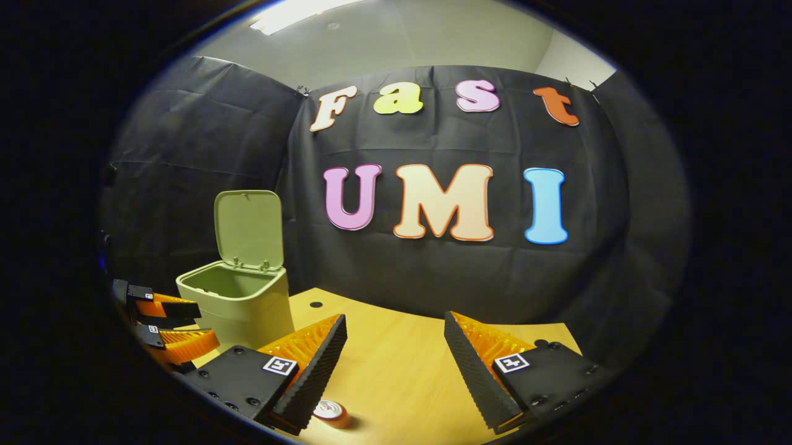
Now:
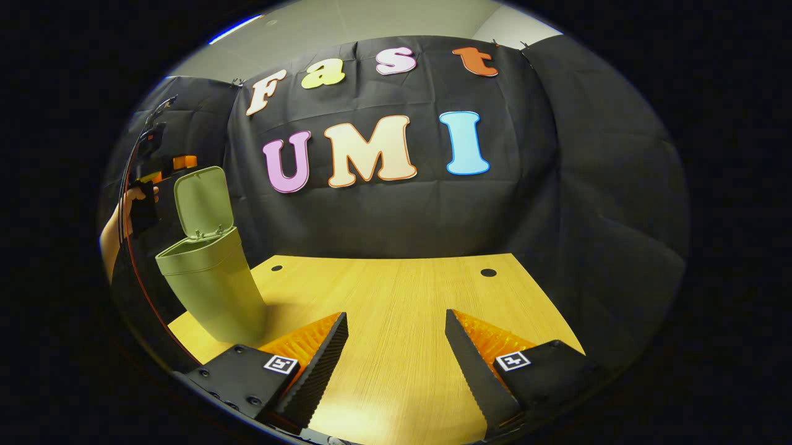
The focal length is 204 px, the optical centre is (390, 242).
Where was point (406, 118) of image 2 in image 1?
[489, 170]
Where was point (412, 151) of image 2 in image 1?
[491, 210]
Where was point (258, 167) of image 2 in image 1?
[316, 192]
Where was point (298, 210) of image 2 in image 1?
[353, 251]
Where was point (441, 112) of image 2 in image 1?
[526, 167]
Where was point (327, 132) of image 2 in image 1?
[399, 171]
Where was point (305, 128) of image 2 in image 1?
[376, 162]
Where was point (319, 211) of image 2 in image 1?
[377, 257]
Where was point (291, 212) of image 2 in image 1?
[344, 251]
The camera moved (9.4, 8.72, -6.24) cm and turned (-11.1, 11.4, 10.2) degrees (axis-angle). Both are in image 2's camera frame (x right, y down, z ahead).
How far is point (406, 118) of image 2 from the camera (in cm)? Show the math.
Match in image 1: (489, 170)
Lens distortion: too large to triangulate
Estimated depth ≈ 61.9 cm
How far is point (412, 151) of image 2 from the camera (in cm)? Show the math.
Match in image 1: (491, 210)
Lens distortion: too large to triangulate
Estimated depth ≈ 65.3 cm
